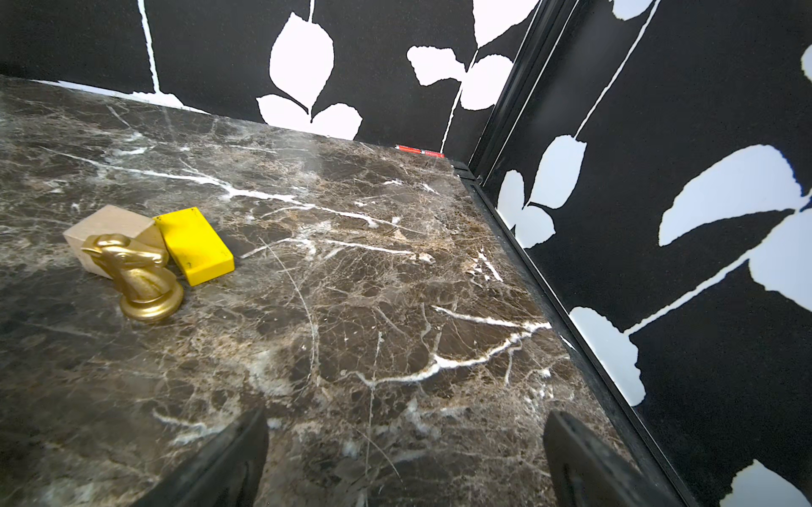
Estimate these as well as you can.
The gripper should point straight at the gold chess knight located at (140, 282). How far must it move in each in-plane direction in mm? Positive means left and down. [+144, -9]
how far forward must the claw go to be level with the gold chess knight located at (140, 282)
Answer in mm. 70
